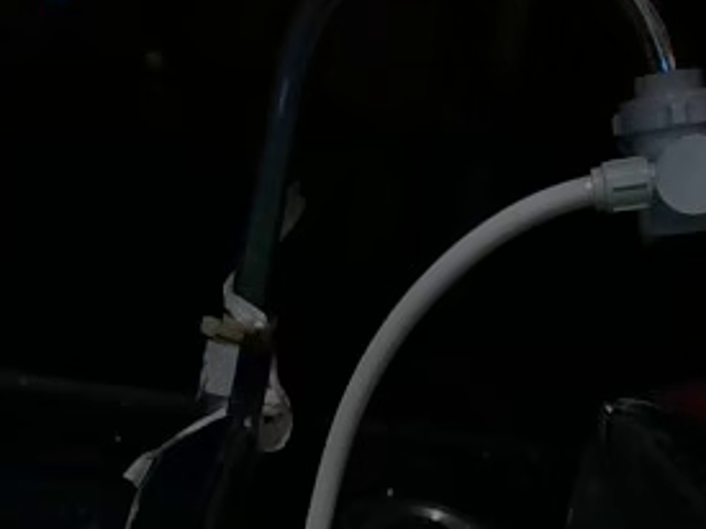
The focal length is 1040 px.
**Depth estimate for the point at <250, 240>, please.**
Roughly 0.446 meters.

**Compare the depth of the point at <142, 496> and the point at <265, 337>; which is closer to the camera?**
The point at <142, 496>.

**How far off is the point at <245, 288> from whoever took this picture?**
Roughly 0.452 meters.

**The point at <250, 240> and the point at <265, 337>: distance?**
Roughly 0.043 meters.

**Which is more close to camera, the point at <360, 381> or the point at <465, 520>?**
The point at <360, 381>.

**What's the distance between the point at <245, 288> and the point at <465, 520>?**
Roughly 0.174 meters.

